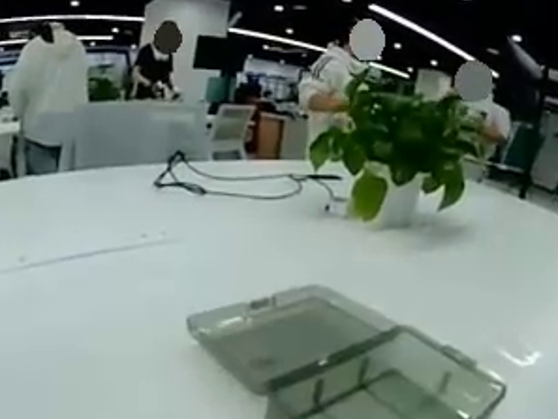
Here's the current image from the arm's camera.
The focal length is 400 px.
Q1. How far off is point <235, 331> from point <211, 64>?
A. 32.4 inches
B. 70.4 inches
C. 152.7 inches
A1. C

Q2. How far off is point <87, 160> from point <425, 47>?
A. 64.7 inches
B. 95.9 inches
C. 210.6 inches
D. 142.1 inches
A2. C

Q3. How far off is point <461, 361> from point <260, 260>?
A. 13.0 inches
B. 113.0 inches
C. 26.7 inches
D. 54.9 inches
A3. A

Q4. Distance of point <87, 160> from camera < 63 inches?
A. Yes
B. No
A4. A

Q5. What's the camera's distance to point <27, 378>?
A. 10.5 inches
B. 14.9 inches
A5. A

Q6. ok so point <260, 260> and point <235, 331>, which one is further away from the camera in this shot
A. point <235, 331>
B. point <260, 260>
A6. B

